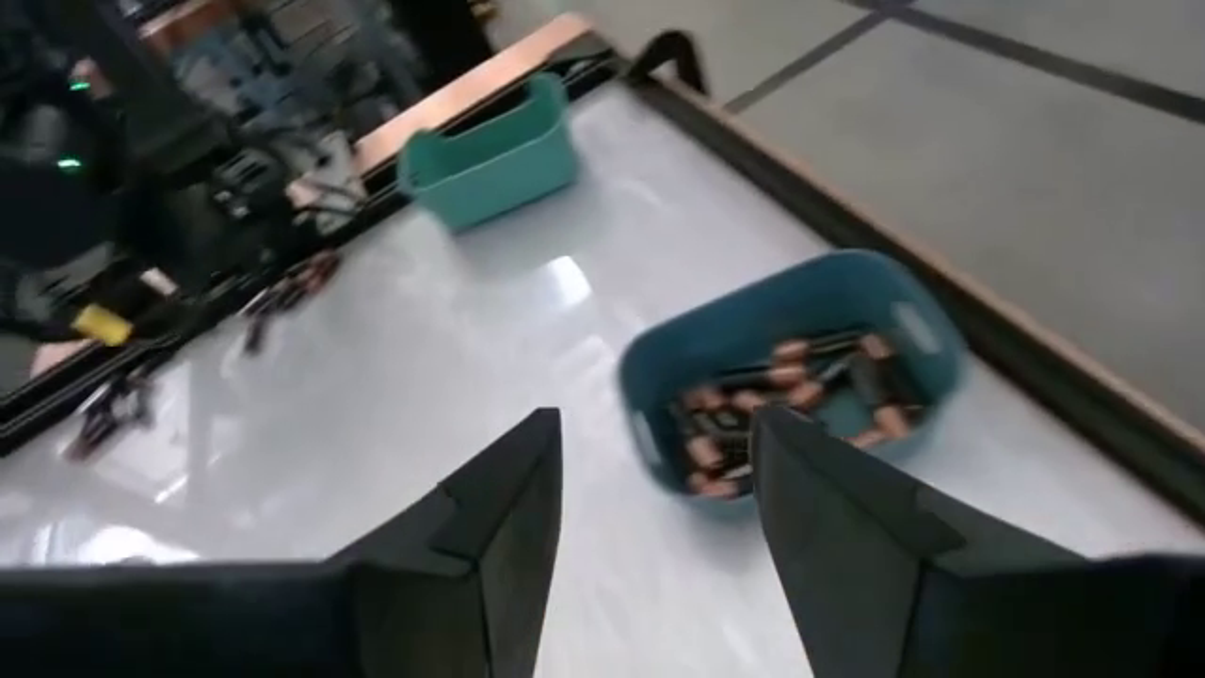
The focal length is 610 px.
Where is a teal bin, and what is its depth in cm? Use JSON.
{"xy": [475, 172], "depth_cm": 49.8}
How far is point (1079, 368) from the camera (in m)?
0.294
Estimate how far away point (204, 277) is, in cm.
39.9
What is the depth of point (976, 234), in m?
1.374
